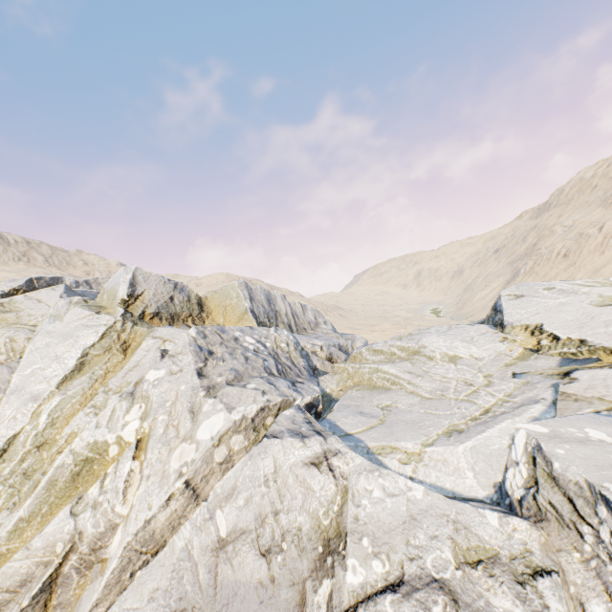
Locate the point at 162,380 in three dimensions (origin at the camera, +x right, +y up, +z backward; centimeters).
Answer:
(-428, -221, -911)

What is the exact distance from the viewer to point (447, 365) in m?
11.0

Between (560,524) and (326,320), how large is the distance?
2691 centimetres

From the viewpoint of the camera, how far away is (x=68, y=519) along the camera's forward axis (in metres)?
6.79

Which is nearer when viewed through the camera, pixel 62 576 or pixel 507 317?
pixel 62 576

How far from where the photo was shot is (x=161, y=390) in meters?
8.79

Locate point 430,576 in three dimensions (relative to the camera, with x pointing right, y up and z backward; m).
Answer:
(1.61, -3.49, -3.96)

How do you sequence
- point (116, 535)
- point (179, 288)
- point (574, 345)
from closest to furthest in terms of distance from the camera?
point (116, 535)
point (574, 345)
point (179, 288)

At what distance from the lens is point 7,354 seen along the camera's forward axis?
699 inches

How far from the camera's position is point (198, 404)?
7.94 m

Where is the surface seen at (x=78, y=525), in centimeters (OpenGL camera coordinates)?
(-497, -480, -670)

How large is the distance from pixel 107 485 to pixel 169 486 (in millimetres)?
1892

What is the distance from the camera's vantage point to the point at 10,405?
13.3 meters

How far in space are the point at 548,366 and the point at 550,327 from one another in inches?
74.0

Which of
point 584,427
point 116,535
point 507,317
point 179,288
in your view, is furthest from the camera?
point 179,288

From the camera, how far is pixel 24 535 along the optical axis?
26.1ft

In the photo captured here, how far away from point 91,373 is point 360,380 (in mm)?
12688

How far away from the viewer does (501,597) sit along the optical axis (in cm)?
369

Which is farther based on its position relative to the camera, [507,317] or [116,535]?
[507,317]

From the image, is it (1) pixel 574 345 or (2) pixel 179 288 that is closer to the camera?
(1) pixel 574 345

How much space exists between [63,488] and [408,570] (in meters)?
8.72

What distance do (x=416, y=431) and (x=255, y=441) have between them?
4.26 metres

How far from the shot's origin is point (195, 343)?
10.3m
